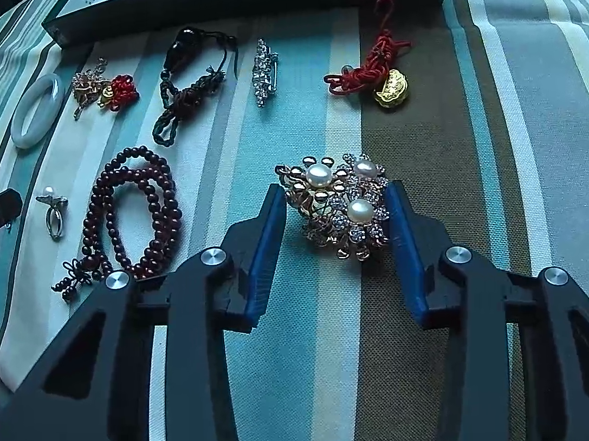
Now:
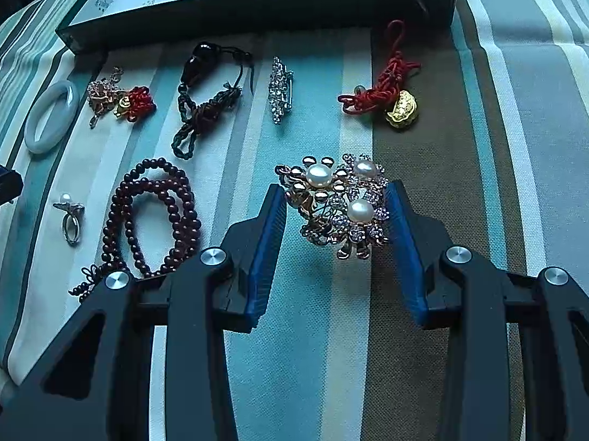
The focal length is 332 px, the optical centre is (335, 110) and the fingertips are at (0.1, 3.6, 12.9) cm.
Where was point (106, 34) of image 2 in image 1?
[92, 25]
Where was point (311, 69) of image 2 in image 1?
[297, 50]
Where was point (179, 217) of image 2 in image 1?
[159, 206]
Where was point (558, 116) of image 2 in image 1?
[558, 96]
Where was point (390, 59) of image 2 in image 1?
[378, 37]
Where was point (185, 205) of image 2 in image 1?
[165, 194]
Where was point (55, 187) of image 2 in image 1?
[40, 181]
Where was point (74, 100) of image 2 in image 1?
[60, 93]
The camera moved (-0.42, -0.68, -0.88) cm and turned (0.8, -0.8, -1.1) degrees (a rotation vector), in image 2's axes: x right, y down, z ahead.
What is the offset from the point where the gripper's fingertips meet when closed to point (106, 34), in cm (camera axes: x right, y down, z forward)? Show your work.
Match in image 1: (92, 25)
Lens distortion: too large to triangulate
Depth ~ 21.6 cm
Right of the camera ~ -18.5 cm
Down from the camera ~ -6.2 cm
Offset = (right, down, depth) - fingertips = (-18.5, -6.2, 21.6) - (0.1, 3.6, 12.9) = (-18.6, -9.8, 8.7) cm
Between the fingers? no
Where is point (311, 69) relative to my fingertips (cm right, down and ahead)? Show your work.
Match in image 1: (297, 50)
Lens distortion: small
Without the rotation = (297, 50) rotated by (-0.8, 0.8, 1.1) degrees = (303, 54)
Shift in y = 54 - 69 = -15 px
Pixels from centre = 54 - 110 = -56 px
Depth = (focal length * move down - pixels from centre * move ahead) / shift = (332 * (-0.68) - (-56) * (-0.88)) / (-15) = (-225.76 - 49.28) / (-15) = -275.04 / (-15) = 18.3 cm
Right of the camera = (x - centre x) * depth / focal length = (311 - 335) * 18.3 / 332 = -1.3 cm
Down from the camera = (y - centre y) * depth / focal length = (69 - 110) * 18.3 / 332 = -2.3 cm
Offset = (right, down, depth) - fingertips = (-1.3, -2.3, 18.3) - (0.1, 3.6, 12.9) = (-1.4, -5.9, 5.4) cm
Between the fingers? no
